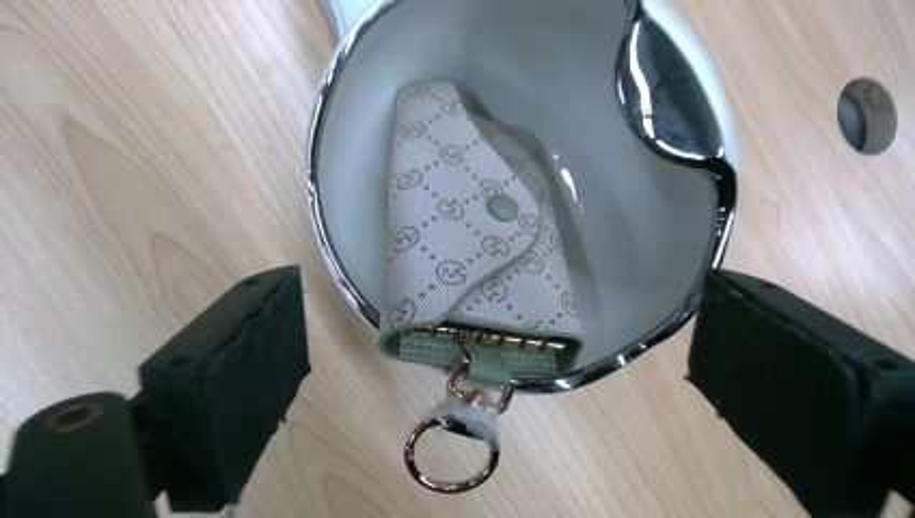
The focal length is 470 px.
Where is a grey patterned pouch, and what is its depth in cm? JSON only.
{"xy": [478, 285], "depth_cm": 13.4}
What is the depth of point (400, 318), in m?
0.124
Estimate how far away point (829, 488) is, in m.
0.064
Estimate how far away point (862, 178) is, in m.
0.291
